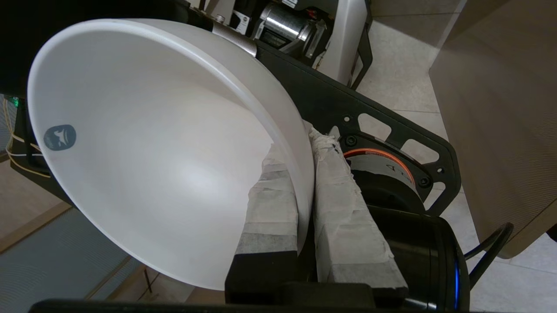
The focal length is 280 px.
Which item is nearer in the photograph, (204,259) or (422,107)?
(204,259)

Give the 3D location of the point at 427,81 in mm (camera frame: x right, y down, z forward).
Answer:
(515, -272, 977)

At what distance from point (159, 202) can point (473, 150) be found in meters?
0.486

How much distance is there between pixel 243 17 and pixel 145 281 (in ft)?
6.775

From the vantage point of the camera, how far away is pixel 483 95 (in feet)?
1.615

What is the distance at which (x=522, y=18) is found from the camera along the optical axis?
457 mm

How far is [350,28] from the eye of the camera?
77.8 cm

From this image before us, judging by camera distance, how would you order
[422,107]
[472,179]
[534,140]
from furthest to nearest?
[422,107]
[472,179]
[534,140]

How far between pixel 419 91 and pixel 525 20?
0.571 meters

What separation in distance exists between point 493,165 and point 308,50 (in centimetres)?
64.3

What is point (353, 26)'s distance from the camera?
2.545 feet

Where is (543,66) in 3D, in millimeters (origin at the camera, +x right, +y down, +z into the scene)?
(344, -121, 364)

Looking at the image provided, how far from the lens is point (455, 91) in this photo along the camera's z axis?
62.9cm

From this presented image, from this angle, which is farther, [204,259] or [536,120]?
[536,120]

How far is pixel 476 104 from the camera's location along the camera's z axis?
0.506 metres

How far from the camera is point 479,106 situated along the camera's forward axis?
492mm

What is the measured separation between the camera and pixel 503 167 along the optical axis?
1.204ft

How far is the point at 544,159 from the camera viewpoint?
30.5cm

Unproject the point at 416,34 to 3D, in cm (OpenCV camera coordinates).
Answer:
(45.0, -41.3, 92.3)

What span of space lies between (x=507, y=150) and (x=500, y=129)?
4.9cm

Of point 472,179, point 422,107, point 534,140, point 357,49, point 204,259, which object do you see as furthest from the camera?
point 422,107

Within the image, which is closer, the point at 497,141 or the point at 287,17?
the point at 497,141

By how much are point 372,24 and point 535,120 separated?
743mm
